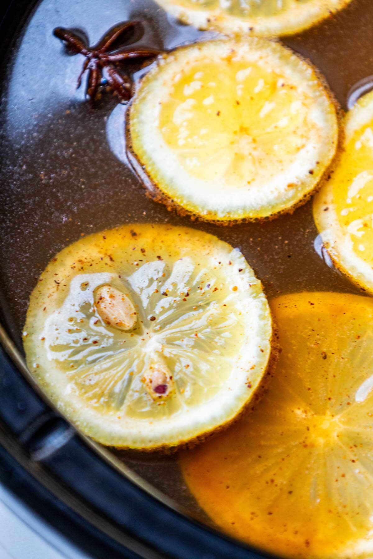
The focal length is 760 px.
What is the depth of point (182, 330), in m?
0.174
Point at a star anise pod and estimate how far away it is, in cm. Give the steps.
Position in the image: (107, 57)
Endpoints: (53, 33), (156, 56)
Span in pixels = sqrt((156 - 53)^2 + (56 - 33)^2) = 106 px
Real span: about 2.5 cm
Depth = focal length * real span / span in pixels = 760 * 2.5 / 106 = 17.9 cm
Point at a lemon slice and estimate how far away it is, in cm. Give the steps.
Position in the image: (147, 334)
Endpoints: (23, 337), (270, 332)
Span in pixels = sqrt((270 - 23)^2 + (337 - 332)^2) = 247 px
Real span: about 5.6 cm
Depth = focal length * real span / span in pixels = 760 * 5.6 / 247 = 17.2 cm
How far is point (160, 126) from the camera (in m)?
0.176
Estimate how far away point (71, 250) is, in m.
0.178
